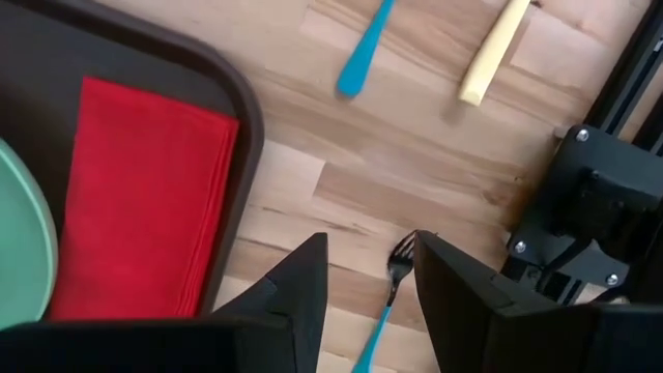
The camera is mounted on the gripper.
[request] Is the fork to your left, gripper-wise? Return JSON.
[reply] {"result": false}
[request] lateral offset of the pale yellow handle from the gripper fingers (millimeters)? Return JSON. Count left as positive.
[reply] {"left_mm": -114}
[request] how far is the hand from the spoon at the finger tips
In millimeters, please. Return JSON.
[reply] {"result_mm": 199}
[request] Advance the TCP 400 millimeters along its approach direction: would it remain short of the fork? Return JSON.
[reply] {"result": false}
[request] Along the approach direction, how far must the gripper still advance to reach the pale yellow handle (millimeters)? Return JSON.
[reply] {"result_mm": 192}
